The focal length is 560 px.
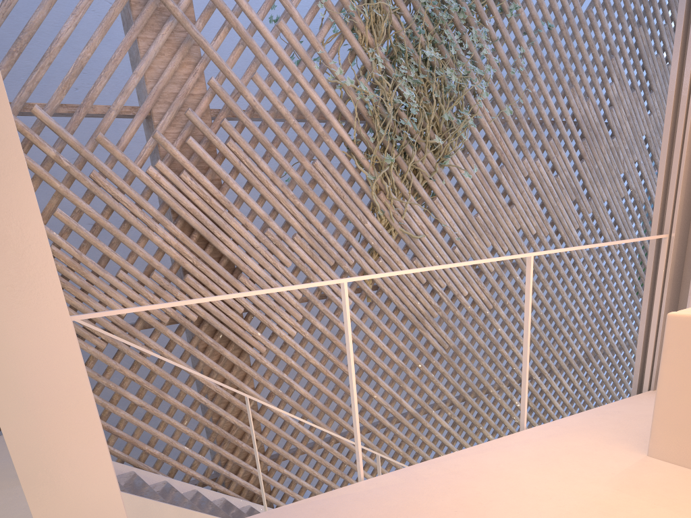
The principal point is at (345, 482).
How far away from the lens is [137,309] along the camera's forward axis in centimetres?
104

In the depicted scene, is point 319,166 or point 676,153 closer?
point 676,153

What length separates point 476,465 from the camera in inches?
56.7

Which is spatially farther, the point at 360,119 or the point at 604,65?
the point at 604,65

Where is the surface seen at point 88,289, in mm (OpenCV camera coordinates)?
(-986, -740, 2132)

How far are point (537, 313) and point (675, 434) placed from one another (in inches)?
105

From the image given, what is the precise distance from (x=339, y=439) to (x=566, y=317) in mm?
2014

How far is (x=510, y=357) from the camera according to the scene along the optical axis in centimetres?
367

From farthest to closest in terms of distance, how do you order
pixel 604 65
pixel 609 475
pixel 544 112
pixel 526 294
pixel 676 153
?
pixel 604 65 → pixel 544 112 → pixel 676 153 → pixel 526 294 → pixel 609 475

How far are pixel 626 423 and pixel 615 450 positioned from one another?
0.22 metres

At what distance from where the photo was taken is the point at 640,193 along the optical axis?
156 inches

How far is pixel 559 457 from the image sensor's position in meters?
1.43

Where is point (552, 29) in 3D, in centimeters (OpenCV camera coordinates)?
(115, -251, 307)

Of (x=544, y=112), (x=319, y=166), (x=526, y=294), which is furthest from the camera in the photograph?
(x=544, y=112)

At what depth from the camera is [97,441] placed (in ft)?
3.25

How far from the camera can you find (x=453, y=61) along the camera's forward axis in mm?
2775

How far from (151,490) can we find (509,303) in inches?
99.1

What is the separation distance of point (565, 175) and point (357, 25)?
1.68 meters

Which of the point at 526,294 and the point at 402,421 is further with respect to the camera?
the point at 402,421

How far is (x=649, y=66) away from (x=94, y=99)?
11.7ft

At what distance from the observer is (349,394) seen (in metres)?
2.99

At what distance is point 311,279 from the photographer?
2.68m

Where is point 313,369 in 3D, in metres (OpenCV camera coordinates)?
(-0.26, -0.90, 4.45)
